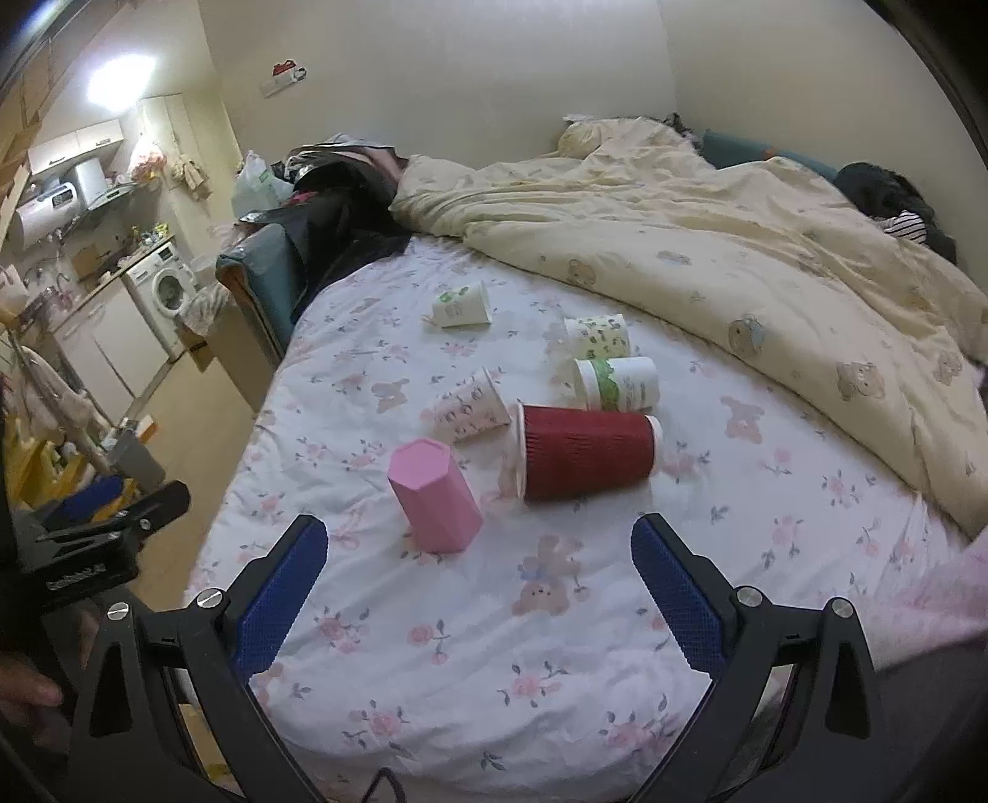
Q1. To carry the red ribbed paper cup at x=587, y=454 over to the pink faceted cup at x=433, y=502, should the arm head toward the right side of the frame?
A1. no

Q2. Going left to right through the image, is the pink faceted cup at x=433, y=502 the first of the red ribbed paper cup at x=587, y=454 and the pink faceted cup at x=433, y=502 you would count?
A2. yes

